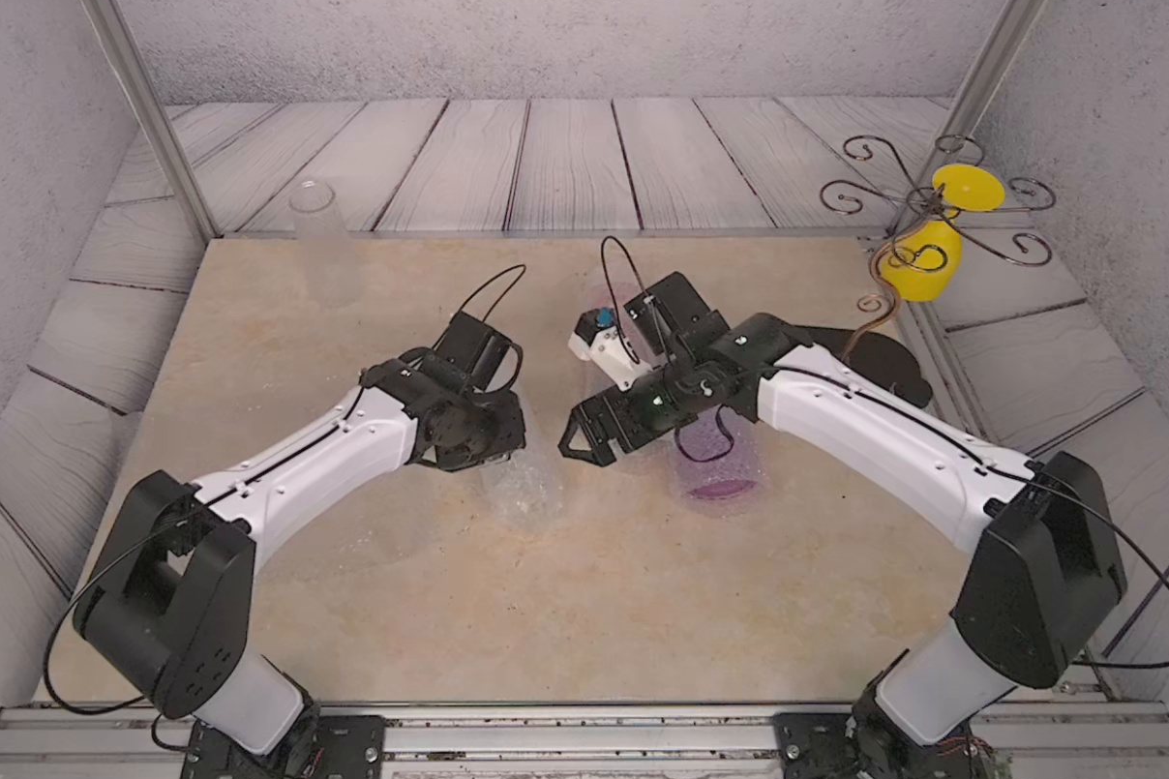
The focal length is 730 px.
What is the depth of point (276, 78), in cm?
105.5
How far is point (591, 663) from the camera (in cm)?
80.7
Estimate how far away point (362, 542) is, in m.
0.89
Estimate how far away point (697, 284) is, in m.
1.18
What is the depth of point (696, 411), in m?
0.69
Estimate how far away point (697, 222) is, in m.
1.26
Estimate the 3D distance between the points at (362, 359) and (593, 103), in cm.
51.1
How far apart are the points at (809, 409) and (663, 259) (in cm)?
68.3
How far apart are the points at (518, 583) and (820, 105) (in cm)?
79.9
